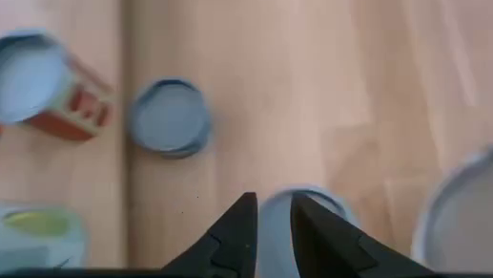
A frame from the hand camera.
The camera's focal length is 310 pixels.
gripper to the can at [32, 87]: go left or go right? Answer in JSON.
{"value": "left"}
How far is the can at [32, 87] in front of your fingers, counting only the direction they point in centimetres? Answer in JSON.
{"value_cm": 10.1}
